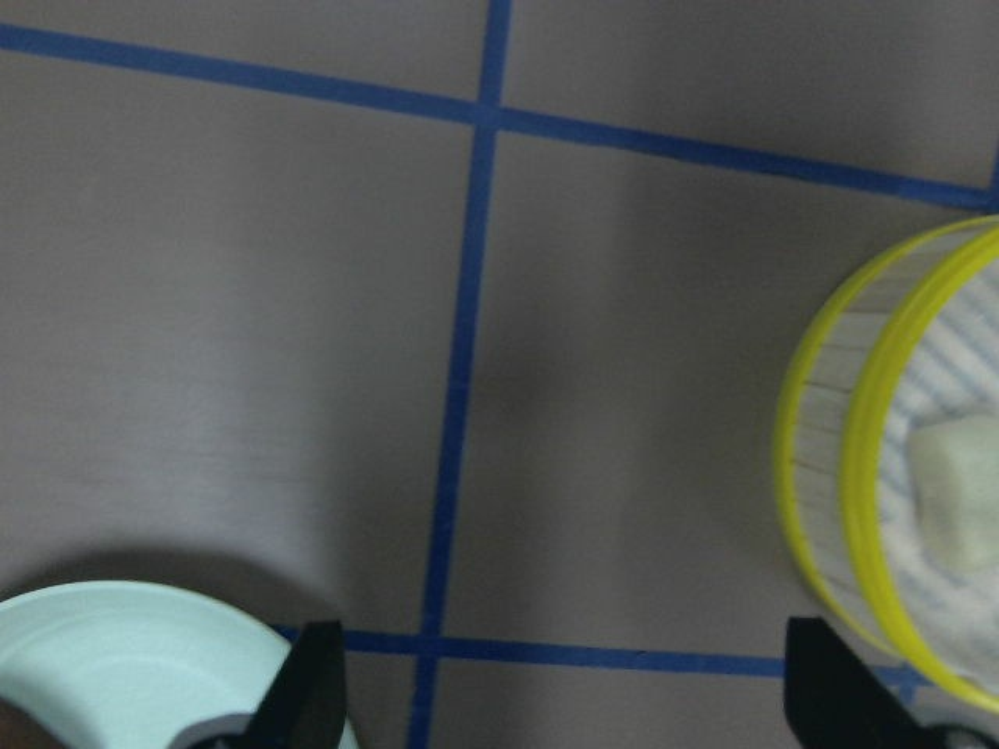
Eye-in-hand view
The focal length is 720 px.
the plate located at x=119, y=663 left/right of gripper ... left
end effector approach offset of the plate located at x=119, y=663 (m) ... 0.146
